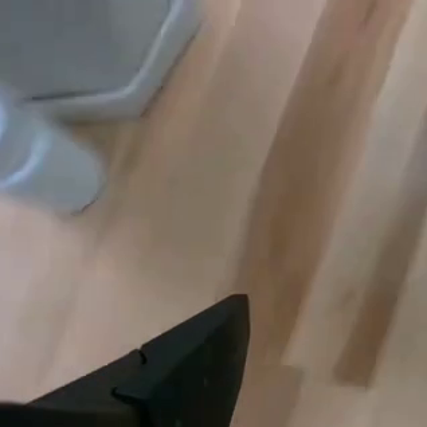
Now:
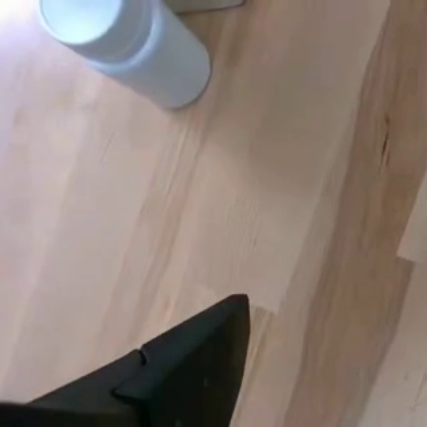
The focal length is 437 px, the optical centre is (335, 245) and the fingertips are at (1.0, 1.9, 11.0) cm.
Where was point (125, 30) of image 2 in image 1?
[5, 152]
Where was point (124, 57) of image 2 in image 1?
[6, 175]
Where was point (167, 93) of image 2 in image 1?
[55, 202]
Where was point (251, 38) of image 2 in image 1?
[149, 147]
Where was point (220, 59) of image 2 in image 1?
[116, 167]
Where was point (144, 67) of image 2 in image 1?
[28, 183]
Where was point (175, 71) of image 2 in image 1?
[62, 183]
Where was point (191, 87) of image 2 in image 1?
[83, 195]
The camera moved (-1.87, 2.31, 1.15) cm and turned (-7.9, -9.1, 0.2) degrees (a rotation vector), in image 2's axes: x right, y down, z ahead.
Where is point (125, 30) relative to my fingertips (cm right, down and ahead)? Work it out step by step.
Match in image 1: (5, 152)
Lens distortion: small
With the camera's turn undone = (5, 152) rotated by (7.9, 9.1, -0.2) degrees = (93, 100)
Disparity in y = 100 - 30 = 70 px
Pixels from centre = 100 - 245 = -145 px
Depth = (focal length * move down - pixels from centre * move ahead) / disparity = (437 * 2.31 - (-145) * 1.15) / 70 = (1009.47 - (-166.75)) / 70 = 1176.22 / 70 = 16.8 cm
Right of the camera = (x - centre x) * depth / focal length = (125 - 335) * 16.8 / 437 = -8.1 cm
Down from the camera = (y - centre y) * depth / focal length = (30 - 245) * 16.8 / 437 = -8.3 cm
From the fingertips = (right, down, depth) - fingertips = (-8.1, -8.3, 16.8) - (1.0, 1.9, 11.0) = (-9.1, -10.2, 5.8) cm
Is that point where the fingertips would close? no
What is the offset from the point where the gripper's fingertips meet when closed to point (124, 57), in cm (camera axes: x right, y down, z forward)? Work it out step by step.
Match in image 1: (6, 175)
Lens distortion: small
With the camera's turn undone = (6, 175) rotated by (7.9, 9.1, -0.2) degrees = (96, 122)
Disparity in y = 122 - 57 = 65 px
Pixels from centre = 122 - 245 = -123 px
Depth = (focal length * move down - pixels from centre * move ahead) / disparity = (437 * 2.31 - (-123) * 1.15) / 65 = (1009.47 - (-141.45)) / 65 = 1150.92 / 65 = 17.7 cm
Right of the camera ≈ -8.7 cm
Down from the camera ≈ -7.7 cm
From the fingertips = (right, down, depth) - fingertips = (-8.7, -7.7, 17.7) - (1.0, 1.9, 11.0) = (-9.7, -9.6, 6.7) cm
Is that point where the fingertips would close? no
